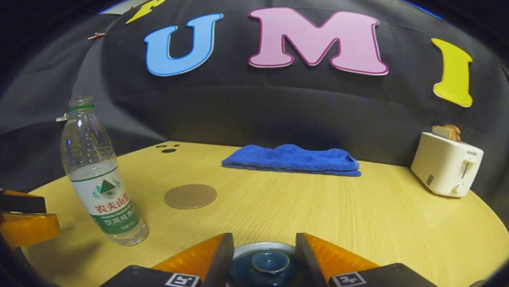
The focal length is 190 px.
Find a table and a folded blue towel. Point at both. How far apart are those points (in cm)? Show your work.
Table: pixel (387, 217), depth ~ 26.7 cm
Folded blue towel: pixel (292, 159), depth ~ 49.8 cm
Gap across the image ~ 18.3 cm
Depth gap = 49.8 - 26.7 = 23.1 cm
Total distance = sqrt(gap across the image**2 + depth gap**2) = sqrt(18.3**2 + 23.1**2) = 29.5 cm
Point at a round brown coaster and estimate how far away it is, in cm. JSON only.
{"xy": [190, 195], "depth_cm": 33.4}
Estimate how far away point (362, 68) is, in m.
0.391
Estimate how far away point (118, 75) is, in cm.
56.5
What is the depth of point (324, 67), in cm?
42.5
